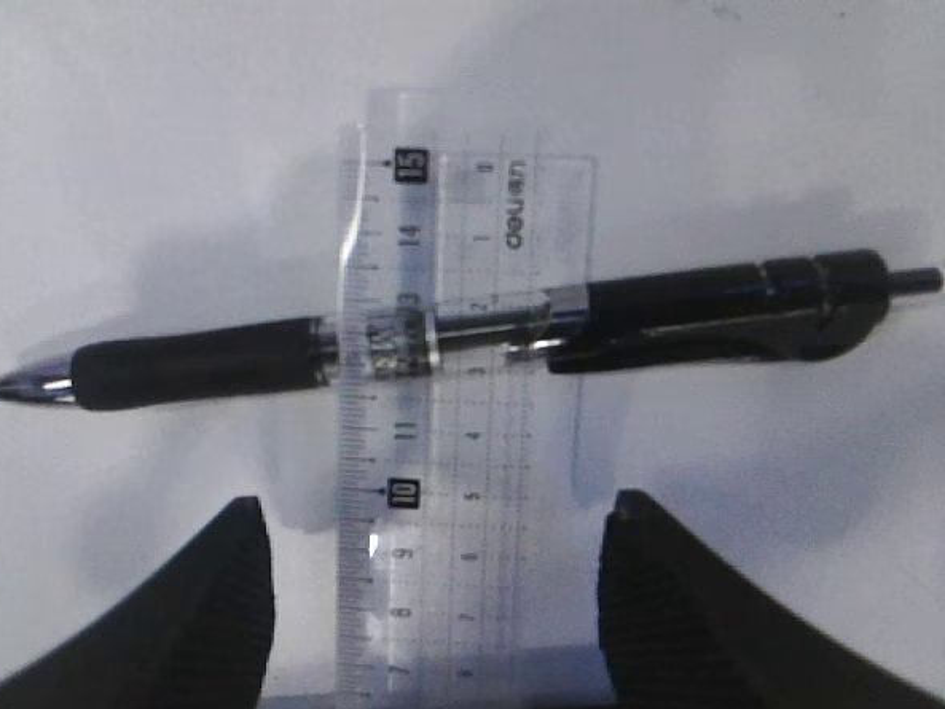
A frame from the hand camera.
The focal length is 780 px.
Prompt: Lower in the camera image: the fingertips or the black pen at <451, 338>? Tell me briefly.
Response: In the camera image, the fingertips appear lower than the black pen at <451, 338>.

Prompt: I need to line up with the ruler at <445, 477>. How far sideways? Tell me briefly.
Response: Probably 3 mm to the right.

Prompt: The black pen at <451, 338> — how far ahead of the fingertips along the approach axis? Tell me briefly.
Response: 11 mm more.

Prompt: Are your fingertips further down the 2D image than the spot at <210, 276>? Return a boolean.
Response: True.

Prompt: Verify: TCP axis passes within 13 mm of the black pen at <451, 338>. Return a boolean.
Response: false

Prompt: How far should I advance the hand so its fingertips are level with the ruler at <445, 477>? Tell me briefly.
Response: About 12 mm.

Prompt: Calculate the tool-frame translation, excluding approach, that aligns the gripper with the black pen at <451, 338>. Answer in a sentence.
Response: Move 3 mm to the right and 25 mm up.

